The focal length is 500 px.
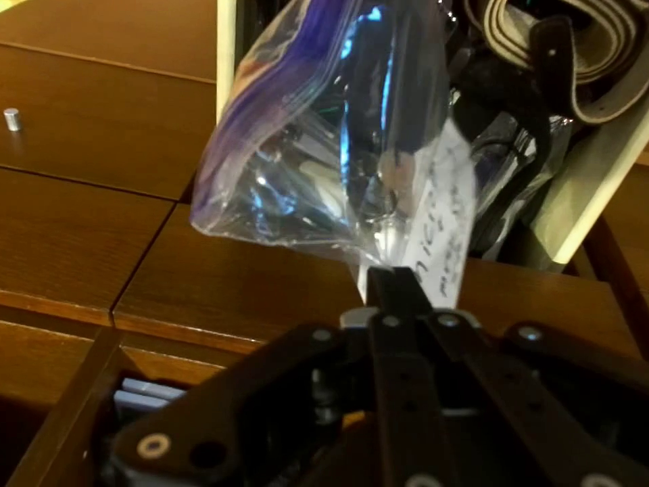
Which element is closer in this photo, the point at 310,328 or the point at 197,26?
the point at 310,328

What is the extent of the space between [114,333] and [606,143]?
372mm

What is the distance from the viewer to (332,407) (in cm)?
12.4

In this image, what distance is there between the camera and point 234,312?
32.5cm

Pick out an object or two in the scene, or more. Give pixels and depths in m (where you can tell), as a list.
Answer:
- bag (332,121)
- coiled strap (574,34): 0.352 m

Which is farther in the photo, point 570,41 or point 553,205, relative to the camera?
point 553,205

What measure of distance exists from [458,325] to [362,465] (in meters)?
0.06

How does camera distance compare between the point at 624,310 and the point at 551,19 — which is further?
the point at 624,310

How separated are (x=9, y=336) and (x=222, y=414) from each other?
299 millimetres

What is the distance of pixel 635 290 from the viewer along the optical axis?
1.330 feet

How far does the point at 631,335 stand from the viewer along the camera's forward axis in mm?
359

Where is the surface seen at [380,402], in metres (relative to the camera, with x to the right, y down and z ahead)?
(0.010, 0.029, 0.091)

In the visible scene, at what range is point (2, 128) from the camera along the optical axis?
448mm

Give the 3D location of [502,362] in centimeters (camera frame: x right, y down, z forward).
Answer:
(3.7, 2.5, 10.5)

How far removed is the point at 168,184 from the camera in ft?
1.38

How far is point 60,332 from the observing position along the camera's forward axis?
1.027 ft

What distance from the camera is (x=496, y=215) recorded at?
39.3 cm

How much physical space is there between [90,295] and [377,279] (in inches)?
9.21
